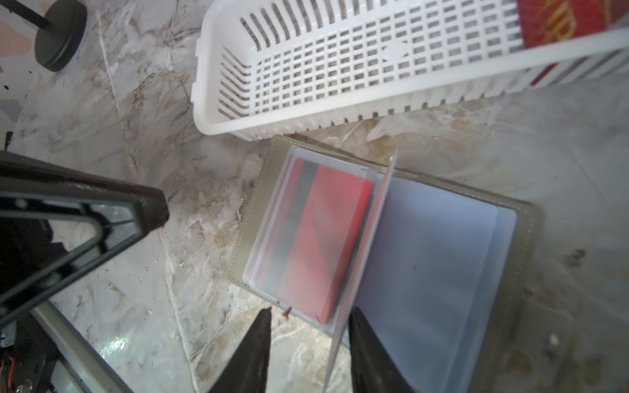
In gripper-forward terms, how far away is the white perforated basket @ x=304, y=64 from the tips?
About 0.138 m

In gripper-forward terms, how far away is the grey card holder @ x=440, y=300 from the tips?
About 0.021 m

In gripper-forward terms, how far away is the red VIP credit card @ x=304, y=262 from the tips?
About 0.046 m

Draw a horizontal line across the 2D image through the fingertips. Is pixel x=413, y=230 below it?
No

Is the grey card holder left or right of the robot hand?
Right

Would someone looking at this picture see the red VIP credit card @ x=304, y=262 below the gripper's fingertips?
No

